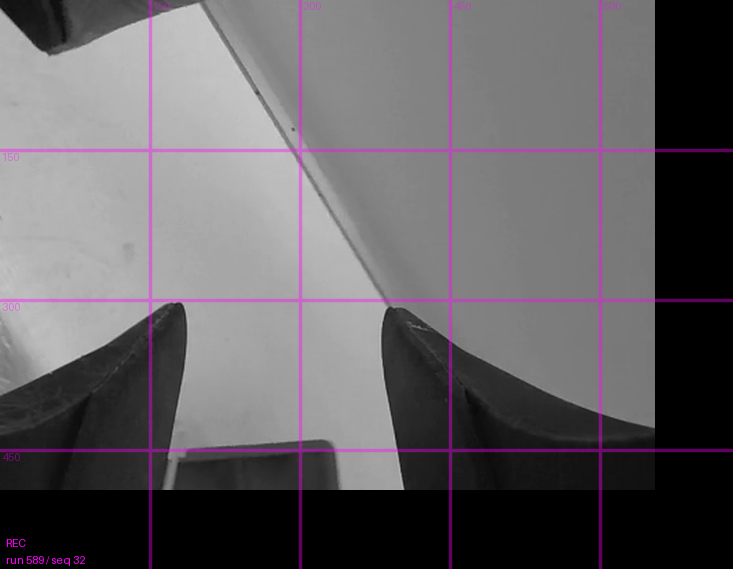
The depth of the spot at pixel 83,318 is 0.513m.
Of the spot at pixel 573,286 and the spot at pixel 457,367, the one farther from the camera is the spot at pixel 573,286.
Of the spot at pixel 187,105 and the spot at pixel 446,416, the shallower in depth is the spot at pixel 446,416.
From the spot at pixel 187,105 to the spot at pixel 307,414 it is 0.396m.
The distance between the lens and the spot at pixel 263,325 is 0.611m.
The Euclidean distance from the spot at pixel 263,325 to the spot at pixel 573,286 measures 0.331m.
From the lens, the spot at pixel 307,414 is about 0.604m away.
